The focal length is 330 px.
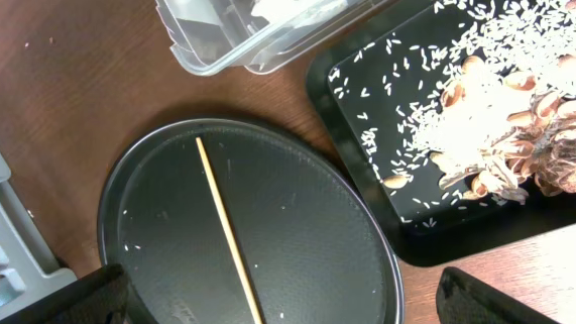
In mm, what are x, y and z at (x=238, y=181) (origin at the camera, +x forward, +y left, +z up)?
(337, 51, -20)

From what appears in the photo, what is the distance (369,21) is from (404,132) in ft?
0.305

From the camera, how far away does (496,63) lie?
0.793 feet

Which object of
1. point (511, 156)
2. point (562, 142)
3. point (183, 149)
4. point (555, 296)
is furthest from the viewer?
point (183, 149)

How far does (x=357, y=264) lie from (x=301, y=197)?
84 millimetres

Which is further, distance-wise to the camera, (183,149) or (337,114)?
(183,149)

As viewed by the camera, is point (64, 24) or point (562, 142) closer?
point (562, 142)

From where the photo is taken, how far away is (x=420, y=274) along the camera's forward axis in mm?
304

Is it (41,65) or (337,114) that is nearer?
(337,114)

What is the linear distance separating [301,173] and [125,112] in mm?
216

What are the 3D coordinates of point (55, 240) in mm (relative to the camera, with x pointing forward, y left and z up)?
(466, 339, -115)

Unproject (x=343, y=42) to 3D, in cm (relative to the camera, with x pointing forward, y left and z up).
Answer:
(26.7, -4.5, 9.7)

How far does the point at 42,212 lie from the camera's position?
1.508ft

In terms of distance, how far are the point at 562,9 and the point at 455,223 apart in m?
0.170

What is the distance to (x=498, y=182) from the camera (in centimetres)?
25.7

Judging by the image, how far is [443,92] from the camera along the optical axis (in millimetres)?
258

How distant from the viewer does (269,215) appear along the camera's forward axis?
1.098ft

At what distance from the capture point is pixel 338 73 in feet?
0.919

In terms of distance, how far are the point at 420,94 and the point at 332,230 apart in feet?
0.476

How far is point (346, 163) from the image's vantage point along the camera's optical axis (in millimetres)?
285

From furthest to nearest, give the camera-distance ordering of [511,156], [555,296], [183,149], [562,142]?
[183,149]
[555,296]
[511,156]
[562,142]

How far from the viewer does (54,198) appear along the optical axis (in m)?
0.445

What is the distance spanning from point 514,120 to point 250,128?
21.7 centimetres
